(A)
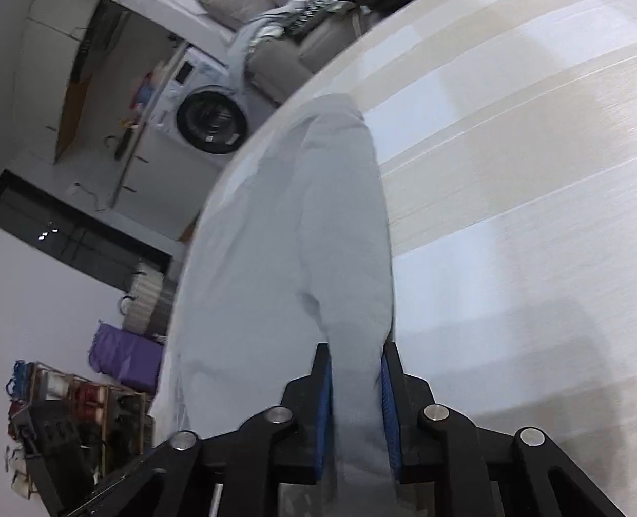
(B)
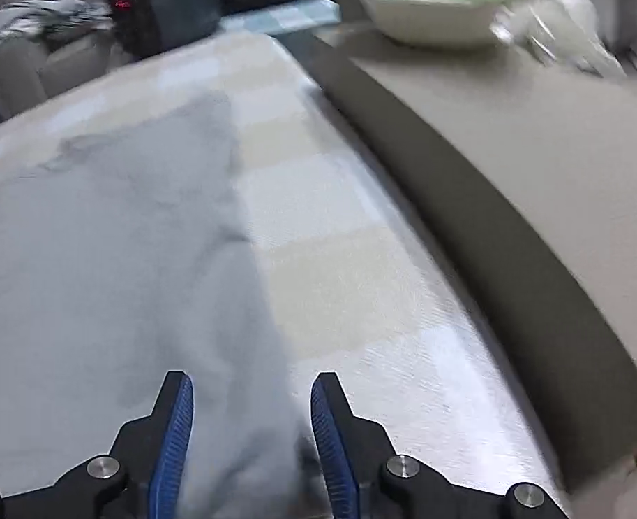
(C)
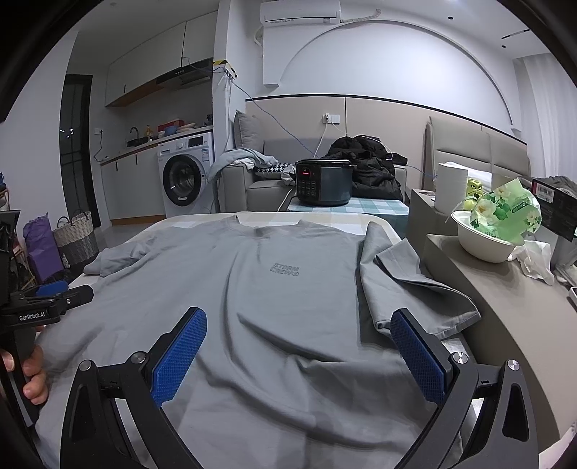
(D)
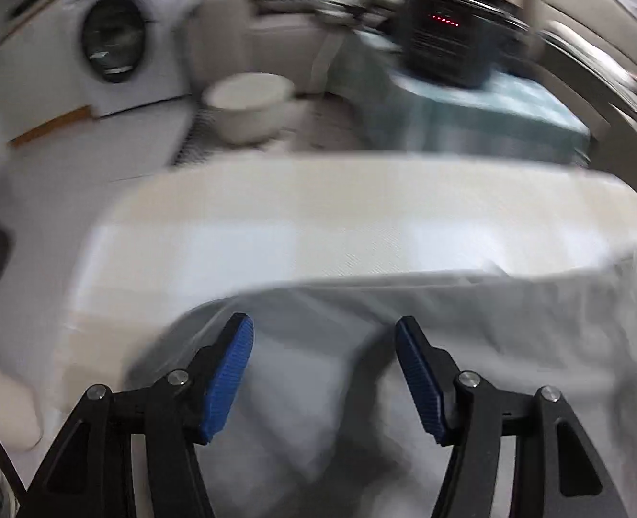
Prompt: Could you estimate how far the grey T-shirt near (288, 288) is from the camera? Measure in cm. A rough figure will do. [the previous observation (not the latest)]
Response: Approx. 31 centimetres

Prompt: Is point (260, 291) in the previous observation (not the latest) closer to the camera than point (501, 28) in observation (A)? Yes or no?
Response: No

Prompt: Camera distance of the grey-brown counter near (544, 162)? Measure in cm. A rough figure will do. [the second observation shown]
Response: Approx. 17 centimetres

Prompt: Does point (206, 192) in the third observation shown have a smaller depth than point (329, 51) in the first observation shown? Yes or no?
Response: No

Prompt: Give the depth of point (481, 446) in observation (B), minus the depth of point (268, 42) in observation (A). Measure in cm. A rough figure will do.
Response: -116 centimetres

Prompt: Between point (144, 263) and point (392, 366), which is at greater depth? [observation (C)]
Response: Point (144, 263)

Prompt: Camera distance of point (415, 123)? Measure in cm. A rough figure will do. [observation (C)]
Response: Approx. 206 centimetres

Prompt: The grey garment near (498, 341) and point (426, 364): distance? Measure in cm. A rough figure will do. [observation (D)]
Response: Approx. 8 centimetres

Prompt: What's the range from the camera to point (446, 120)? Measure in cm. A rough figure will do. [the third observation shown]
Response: Approx. 189 centimetres

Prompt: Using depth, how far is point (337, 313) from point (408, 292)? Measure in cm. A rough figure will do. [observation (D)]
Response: Approx. 4 centimetres

